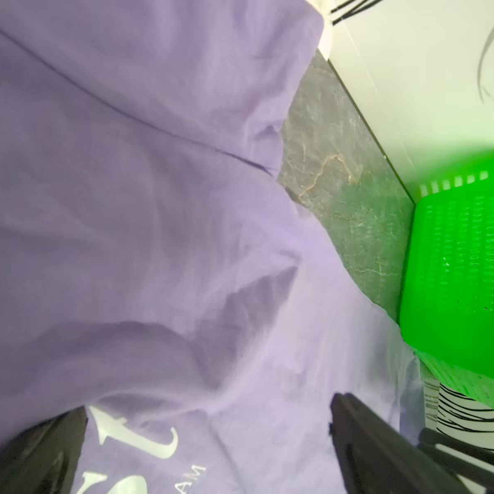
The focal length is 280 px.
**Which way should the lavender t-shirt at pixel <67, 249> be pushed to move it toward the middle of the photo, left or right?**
right

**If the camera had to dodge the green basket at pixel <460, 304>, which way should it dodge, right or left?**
left

